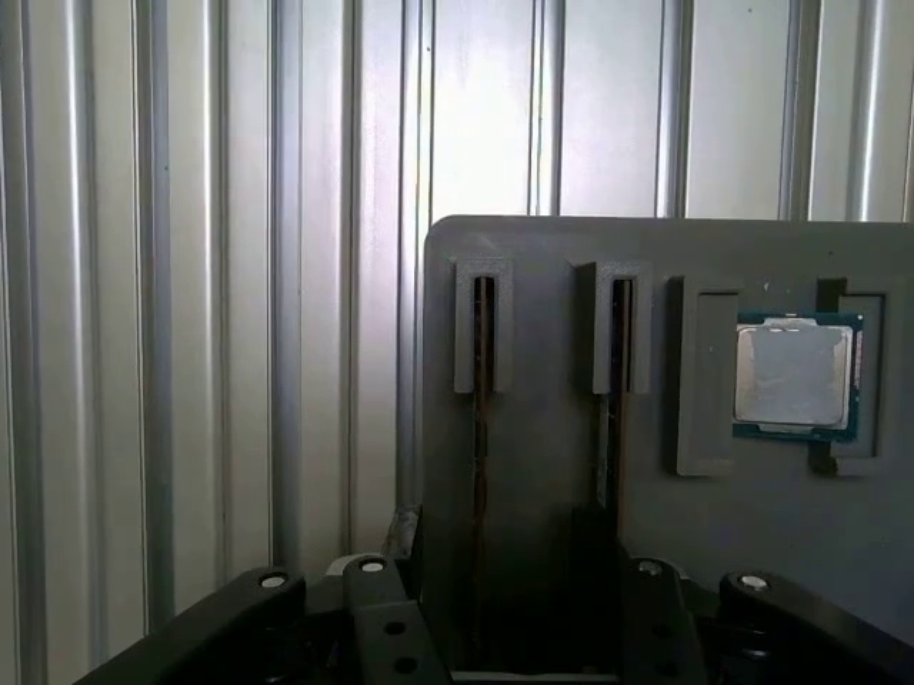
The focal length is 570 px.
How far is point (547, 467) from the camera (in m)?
0.171
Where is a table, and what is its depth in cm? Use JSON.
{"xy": [172, 284], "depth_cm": 17.2}
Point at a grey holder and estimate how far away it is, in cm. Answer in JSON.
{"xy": [541, 264], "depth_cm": 16.7}
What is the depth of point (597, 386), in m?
0.152
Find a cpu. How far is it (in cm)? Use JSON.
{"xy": [796, 374], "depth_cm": 16.2}
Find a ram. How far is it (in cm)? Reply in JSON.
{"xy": [481, 428], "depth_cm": 16.8}
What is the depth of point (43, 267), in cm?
17.1
